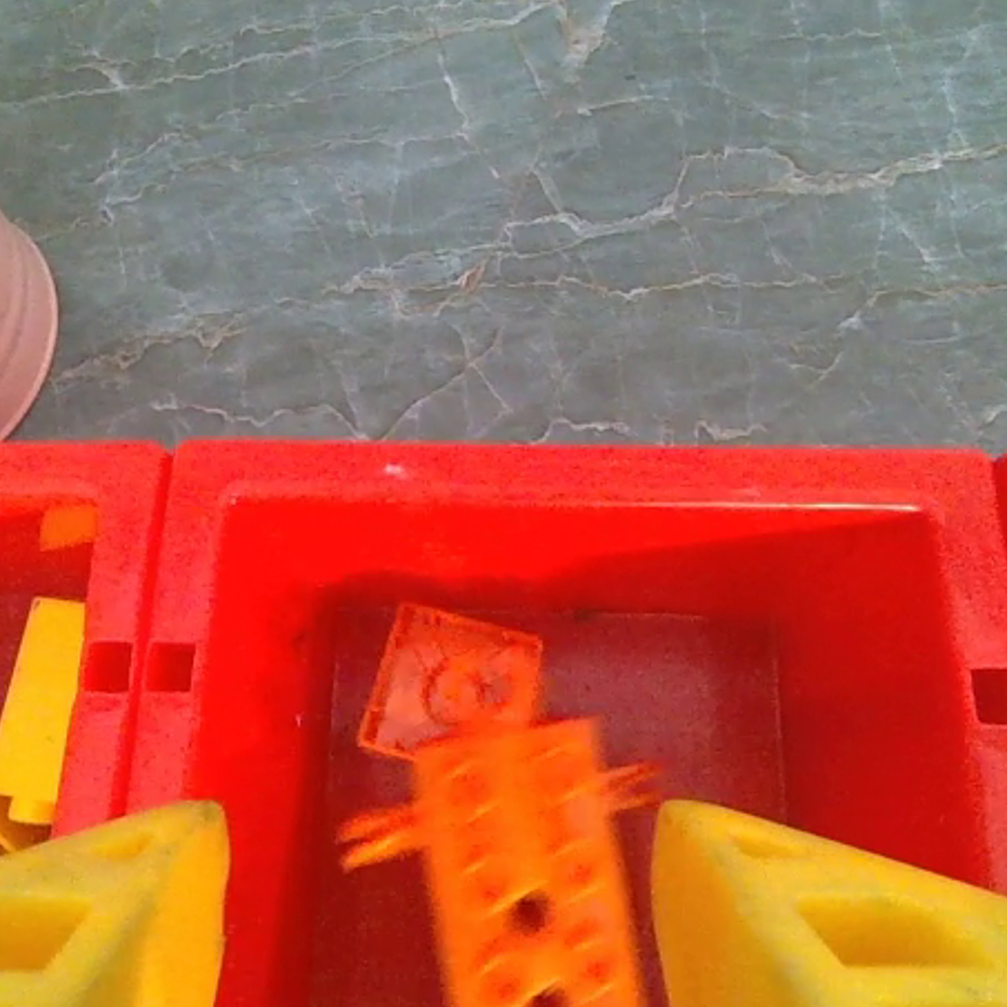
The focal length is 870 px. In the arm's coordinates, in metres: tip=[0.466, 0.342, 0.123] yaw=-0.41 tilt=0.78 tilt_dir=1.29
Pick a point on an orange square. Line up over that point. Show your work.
Orange square: at (450, 681)
Where the gripper would land: (483, 828)
Gap right in the picture ≈ -0.008 m
Gap up in the picture ≈ 0.027 m
Picture right, in the arm's axes = (cos(yaw), sin(yaw)) = (cos(-0.41), sin(-0.41)) = (0.917, -0.399)
Picture up, in the arm's axes = (-sin(yaw), cos(yaw)) = (0.399, 0.917)
Move = gap right * picture right + gap up * picture up = -0.008 * (0.917, -0.399) + 0.027 * (0.399, 0.917) = (0.003, 0.028) m
Target = tip + move = (0.466, 0.342) + (0.003, 0.028) = (0.469, 0.370) m
Distance to move = sqrt(0.003^2 + 0.028^2) = 0.028 m
Already lined up (within 0.02 m)? 0.028 >= 0.02, so no
